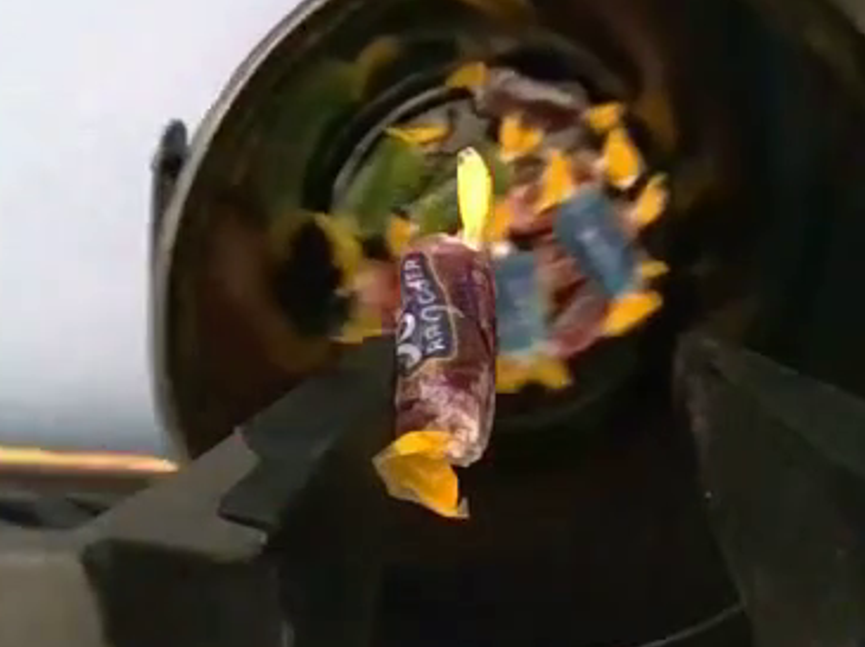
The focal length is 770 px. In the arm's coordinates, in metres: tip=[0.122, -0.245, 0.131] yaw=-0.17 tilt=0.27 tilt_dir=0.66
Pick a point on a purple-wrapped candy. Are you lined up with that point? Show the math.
Purple-wrapped candy: at (439, 356)
Going straight down, the gripper lands at: (426, 244)
Offset right in the picture: about -0.014 m
Offset up in the picture: about 0.005 m (measured parallel to the ground, though from here the point appears below the landing spot)
Picture right, in the arm's axes = (cos(yaw), sin(yaw)) = (cos(-0.17), sin(-0.17)) = (0.986, -0.169)
Picture up, in the arm's axes = (-sin(yaw), cos(yaw)) = (0.169, 0.986)
Move = offset right * picture right + offset up * picture up = -0.014 * (0.986, -0.169) + 0.005 * (0.169, 0.986) = (-0.013, 0.007) m
New position = tip + move = (0.122, -0.245) + (-0.013, 0.007) = (0.109, -0.238) m
Distance to move = sqrt((-0.013)^2 + 0.007^2) = 0.015 m
Lined up (within 0.02 m)? 0.015 < 0.02, so yes
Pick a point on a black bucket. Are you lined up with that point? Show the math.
Black bucket: at (837, 233)
Going straight down, the gripper lands at: (426, 244)
Offset right in the picture: about 0.087 m
Offset up in the picture: about 0.010 m
Picture right, in the arm's axes = (cos(yaw), sin(yaw)) = (cos(-0.17), sin(-0.17)) = (0.986, -0.169)
Picture up, in the arm's axes = (-sin(yaw), cos(yaw)) = (0.169, 0.986)
Move = offset right * picture right + offset up * picture up = 0.087 * (0.986, -0.169) + 0.010 * (0.169, 0.986) = (0.087, -0.005) m
New position = tip + move = (0.122, -0.245) + (0.087, -0.005) = (0.209, -0.250) m
Distance to move = sqrt(0.087^2 + (-0.005)^2) = 0.087 m
Lined up (within 0.02 m)? 0.087 >= 0.02, so no
